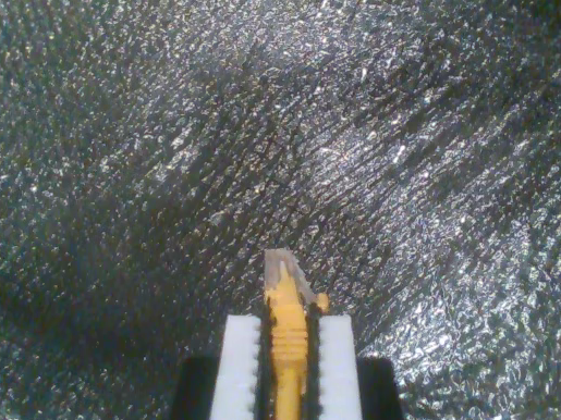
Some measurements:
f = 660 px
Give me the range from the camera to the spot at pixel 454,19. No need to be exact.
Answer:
Somewhere near 33 cm.
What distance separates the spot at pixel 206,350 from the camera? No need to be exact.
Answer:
Close to 22 cm.
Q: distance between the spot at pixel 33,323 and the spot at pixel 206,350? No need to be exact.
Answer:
It comes to 16 cm.
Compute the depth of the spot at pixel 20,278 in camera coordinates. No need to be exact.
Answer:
Looks like 35 cm.
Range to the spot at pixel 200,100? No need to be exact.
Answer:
Depth: 34 cm.
